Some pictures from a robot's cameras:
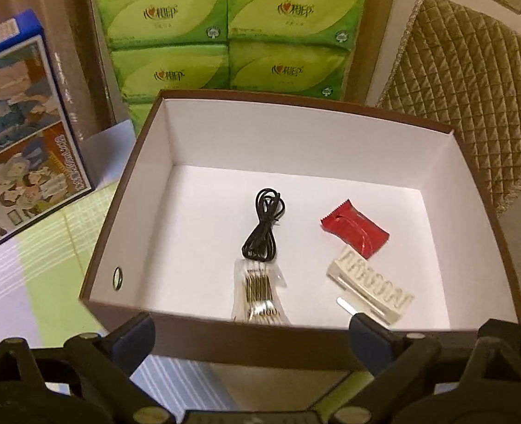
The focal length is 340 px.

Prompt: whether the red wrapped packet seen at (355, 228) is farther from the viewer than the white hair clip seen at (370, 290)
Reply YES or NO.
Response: YES

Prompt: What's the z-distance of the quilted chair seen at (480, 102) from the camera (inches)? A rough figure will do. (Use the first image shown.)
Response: 25 in

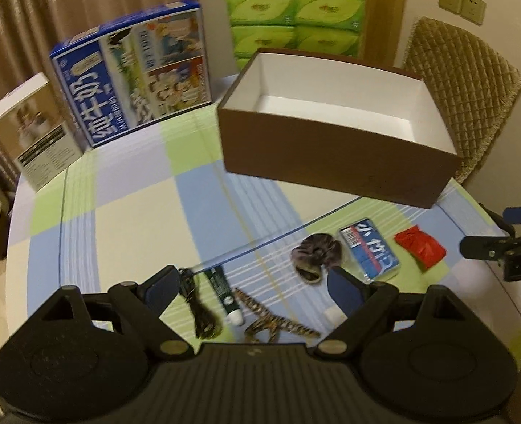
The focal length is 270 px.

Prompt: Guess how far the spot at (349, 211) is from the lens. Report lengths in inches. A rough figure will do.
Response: 15 in

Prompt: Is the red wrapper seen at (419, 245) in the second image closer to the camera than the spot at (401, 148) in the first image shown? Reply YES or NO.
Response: YES

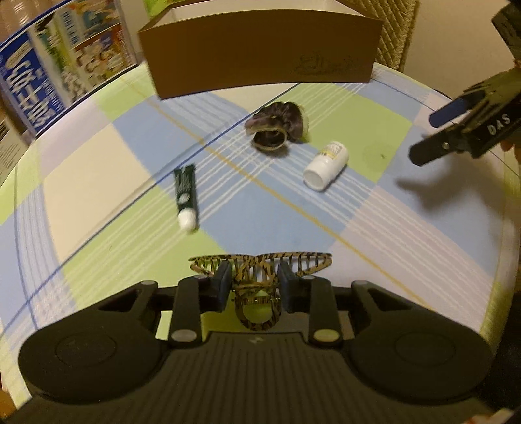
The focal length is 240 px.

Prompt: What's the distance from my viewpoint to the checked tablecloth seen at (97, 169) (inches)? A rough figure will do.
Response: 11 in

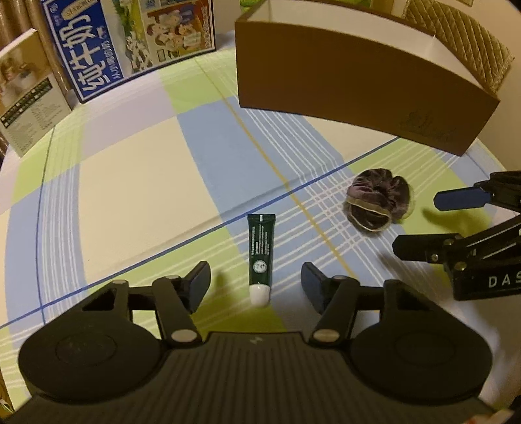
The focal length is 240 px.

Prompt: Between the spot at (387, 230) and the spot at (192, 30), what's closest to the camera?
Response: the spot at (387, 230)

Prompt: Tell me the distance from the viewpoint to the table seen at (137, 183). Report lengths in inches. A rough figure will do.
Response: 10 in

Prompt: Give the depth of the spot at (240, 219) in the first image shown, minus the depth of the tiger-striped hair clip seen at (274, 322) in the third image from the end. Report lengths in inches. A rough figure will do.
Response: 4 in

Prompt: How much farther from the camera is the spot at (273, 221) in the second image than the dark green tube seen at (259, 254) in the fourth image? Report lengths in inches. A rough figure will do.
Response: 7 in

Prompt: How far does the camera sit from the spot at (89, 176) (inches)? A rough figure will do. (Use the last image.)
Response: 10 in

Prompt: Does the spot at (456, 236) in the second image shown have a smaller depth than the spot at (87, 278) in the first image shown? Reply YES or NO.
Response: NO

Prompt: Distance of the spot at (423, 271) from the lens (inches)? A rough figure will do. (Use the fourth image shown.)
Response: 7 in

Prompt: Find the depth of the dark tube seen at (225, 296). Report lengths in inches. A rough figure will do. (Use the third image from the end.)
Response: 12 in

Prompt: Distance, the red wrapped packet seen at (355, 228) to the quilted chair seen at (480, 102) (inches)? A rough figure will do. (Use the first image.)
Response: 21 in

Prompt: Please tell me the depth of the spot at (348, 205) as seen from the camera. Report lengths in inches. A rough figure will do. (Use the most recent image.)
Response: 9 in

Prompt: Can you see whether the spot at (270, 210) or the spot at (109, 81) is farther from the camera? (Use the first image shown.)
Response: the spot at (109, 81)

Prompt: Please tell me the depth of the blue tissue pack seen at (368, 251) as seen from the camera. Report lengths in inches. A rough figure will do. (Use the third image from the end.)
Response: 12 in

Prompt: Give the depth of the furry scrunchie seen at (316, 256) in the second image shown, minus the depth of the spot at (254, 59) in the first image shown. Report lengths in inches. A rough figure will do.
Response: -2 in

